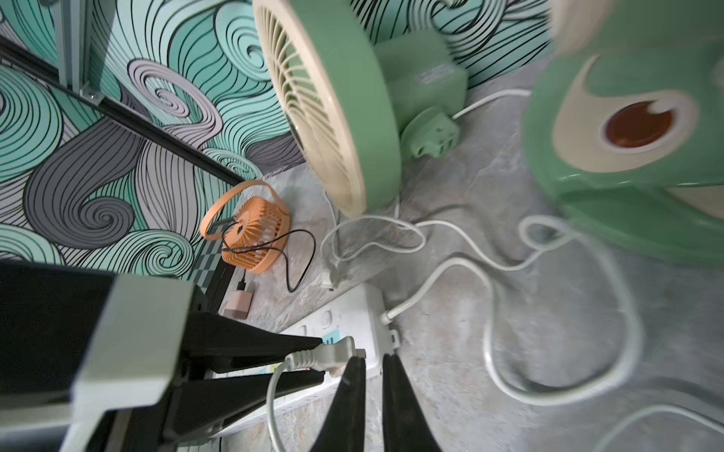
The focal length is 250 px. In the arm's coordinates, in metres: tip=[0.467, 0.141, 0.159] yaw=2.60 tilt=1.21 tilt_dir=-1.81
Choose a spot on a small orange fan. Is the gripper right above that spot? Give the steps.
Small orange fan: pixel (262, 222)
Where the gripper would land: (492, 399)
Gap right in the image ≈ -0.307 m
Gap up in the image ≈ 0.255 m
Image right, in the arm's axes = (cos(yaw), sin(yaw)) = (cos(2.60), sin(2.60)) = (-0.857, 0.516)
Image up, in the arm's axes = (-sin(yaw), cos(yaw)) = (-0.516, -0.857)
Move = gap right * image right + gap up * image up = -0.307 * (-0.857, 0.516) + 0.255 * (-0.516, -0.857) = (0.132, -0.377) m
Goal = tip + move = (0.467, 0.141) + (0.132, -0.377) = (0.599, -0.236) m
Distance to move = sqrt(0.132^2 + (-0.377)^2) = 0.399 m
Lined up (within 0.02 m)? 0.399 >= 0.02, so no
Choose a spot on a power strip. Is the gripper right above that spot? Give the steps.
Power strip: pixel (350, 314)
Where the gripper would land: (492, 399)
Gap right in the image ≈ -0.107 m
Gap up in the image ≈ 0.069 m
Image right, in the arm's axes = (cos(yaw), sin(yaw)) = (cos(2.60), sin(2.60)) = (-0.857, 0.516)
Image up, in the arm's axes = (-sin(yaw), cos(yaw)) = (-0.516, -0.857)
Move = gap right * image right + gap up * image up = -0.107 * (-0.857, 0.516) + 0.069 * (-0.516, -0.857) = (0.056, -0.114) m
Goal = tip + move = (0.467, 0.141) + (0.056, -0.114) = (0.523, 0.027) m
Distance to move = sqrt(0.056^2 + (-0.114)^2) = 0.127 m
Lined up (within 0.02 m)? 0.127 >= 0.02, so no
